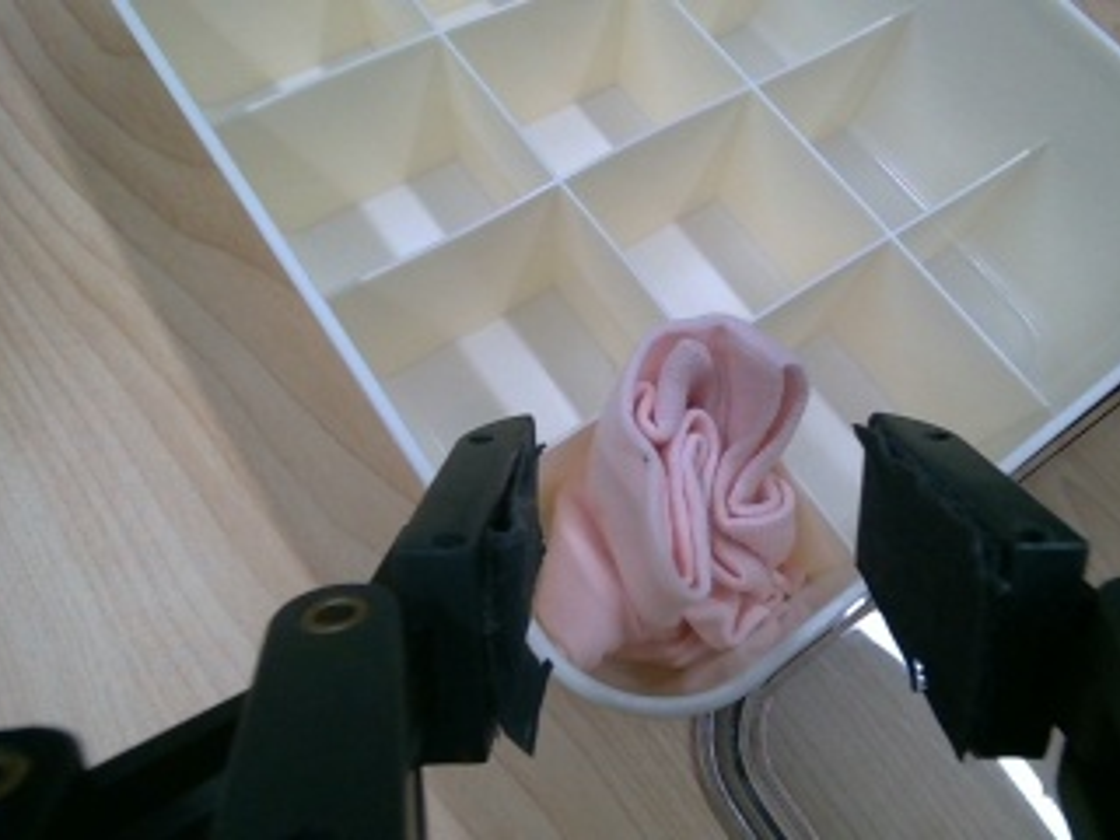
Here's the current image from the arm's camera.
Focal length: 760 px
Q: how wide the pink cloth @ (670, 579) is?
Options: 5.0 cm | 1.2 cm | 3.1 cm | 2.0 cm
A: 5.0 cm
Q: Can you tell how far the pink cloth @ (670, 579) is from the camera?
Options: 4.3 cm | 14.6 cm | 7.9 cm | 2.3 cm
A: 14.6 cm
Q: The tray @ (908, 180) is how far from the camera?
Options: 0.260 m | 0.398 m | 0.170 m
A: 0.260 m
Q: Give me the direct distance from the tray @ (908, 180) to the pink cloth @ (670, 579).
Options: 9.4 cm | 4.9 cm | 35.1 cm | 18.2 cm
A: 18.2 cm
